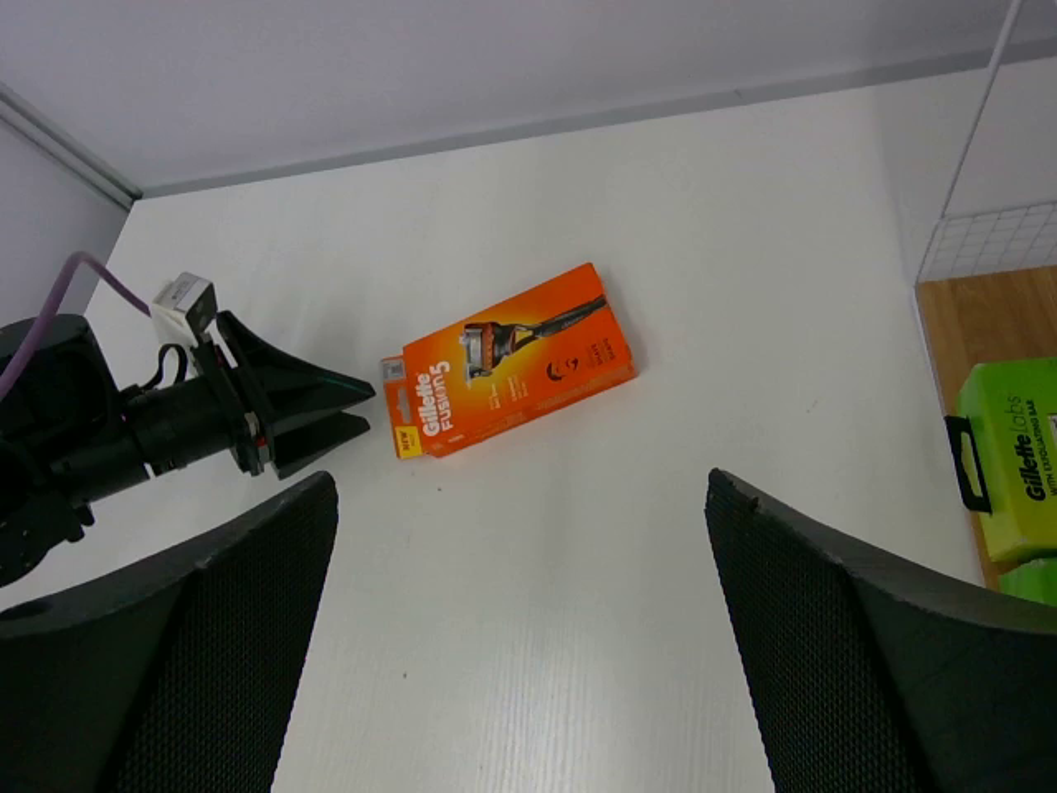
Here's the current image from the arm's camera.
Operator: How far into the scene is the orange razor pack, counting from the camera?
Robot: 0.502 m
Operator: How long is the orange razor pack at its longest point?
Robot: 0.197 m
